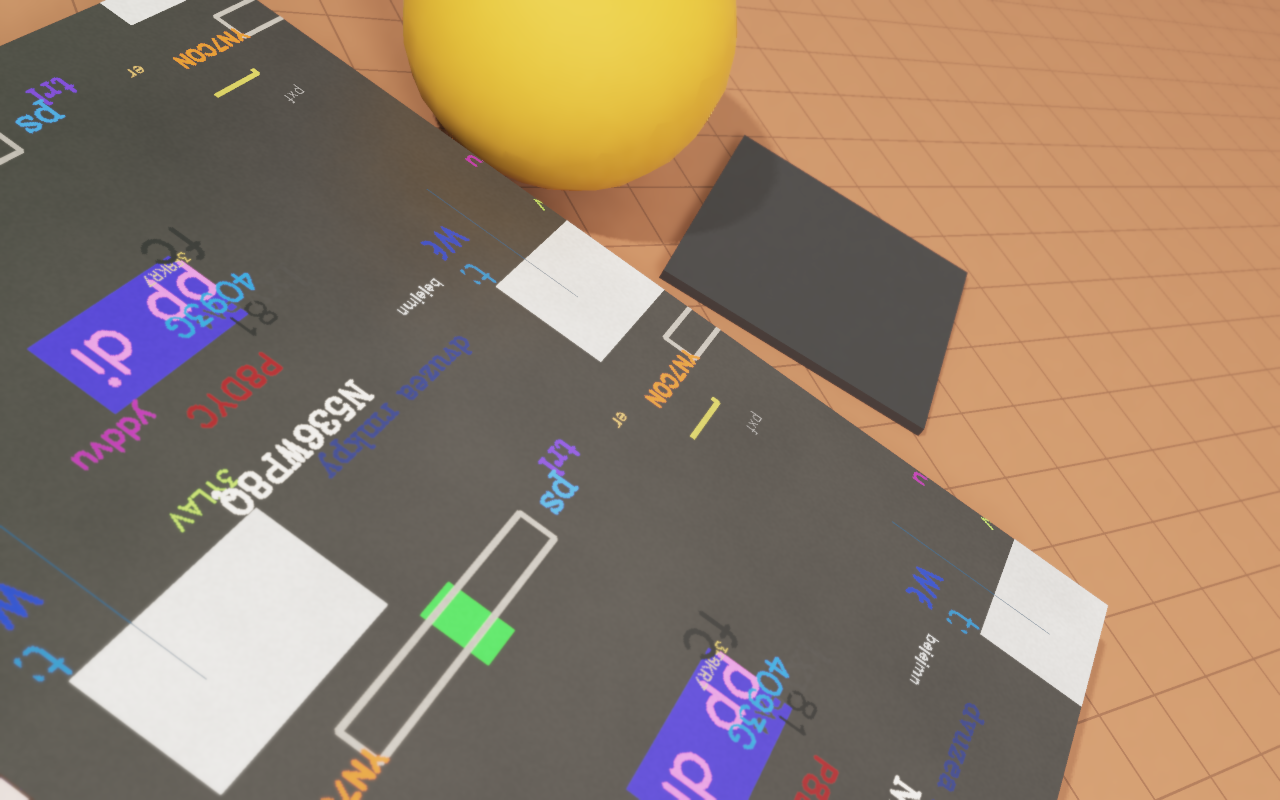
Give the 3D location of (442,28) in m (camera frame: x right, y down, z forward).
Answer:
(-0.036, -0.067, 0.249)

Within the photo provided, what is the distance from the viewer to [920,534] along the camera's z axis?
0.238 meters

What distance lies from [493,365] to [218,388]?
4.5cm

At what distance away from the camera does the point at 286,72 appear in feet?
0.808

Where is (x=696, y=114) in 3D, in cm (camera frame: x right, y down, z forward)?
(1.1, -5.4, 26.2)

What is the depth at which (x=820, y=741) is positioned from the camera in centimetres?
20.0

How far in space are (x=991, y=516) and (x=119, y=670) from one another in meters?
0.175

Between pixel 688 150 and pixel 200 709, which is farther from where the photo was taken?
pixel 688 150

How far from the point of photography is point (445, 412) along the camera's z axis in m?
0.210

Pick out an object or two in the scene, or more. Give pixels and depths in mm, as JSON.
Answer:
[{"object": "tile", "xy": [822, 282], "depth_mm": 301}]

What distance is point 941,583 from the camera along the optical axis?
0.762 feet

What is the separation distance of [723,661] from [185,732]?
7.7 centimetres

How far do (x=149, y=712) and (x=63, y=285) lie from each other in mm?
67

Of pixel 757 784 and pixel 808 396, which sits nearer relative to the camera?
pixel 757 784

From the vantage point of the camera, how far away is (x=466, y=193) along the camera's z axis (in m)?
0.246

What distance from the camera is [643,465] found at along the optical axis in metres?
0.221

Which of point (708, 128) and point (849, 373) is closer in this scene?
point (849, 373)

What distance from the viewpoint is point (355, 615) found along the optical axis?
18.1 cm
